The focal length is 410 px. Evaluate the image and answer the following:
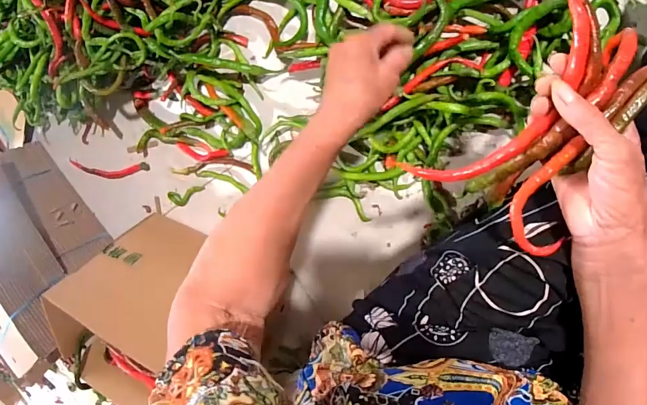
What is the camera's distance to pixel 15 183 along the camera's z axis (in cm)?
81.9

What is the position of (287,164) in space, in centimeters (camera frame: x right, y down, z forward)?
(-3.0, -3.2, 34.6)

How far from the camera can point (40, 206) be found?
83.1 centimetres

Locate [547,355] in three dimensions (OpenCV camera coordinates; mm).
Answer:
(208, 134, 319)

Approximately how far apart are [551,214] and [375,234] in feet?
1.26

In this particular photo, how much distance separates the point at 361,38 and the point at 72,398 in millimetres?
2102

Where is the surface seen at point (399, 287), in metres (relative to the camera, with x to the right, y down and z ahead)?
(0.070, 0.078, 0.370)

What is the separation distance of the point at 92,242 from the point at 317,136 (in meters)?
0.75

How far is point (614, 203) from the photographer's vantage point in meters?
0.21

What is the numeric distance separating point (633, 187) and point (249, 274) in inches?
11.51

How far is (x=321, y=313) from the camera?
2.497 feet

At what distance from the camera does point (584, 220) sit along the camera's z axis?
23.7 cm

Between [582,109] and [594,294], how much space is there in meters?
0.13

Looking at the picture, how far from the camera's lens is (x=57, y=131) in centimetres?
86.8

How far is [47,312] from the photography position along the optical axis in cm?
58.1

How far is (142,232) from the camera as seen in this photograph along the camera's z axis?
73.4 centimetres

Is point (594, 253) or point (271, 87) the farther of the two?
point (271, 87)

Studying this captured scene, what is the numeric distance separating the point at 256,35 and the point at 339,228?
1.124 feet

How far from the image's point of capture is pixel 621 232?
8.40 inches
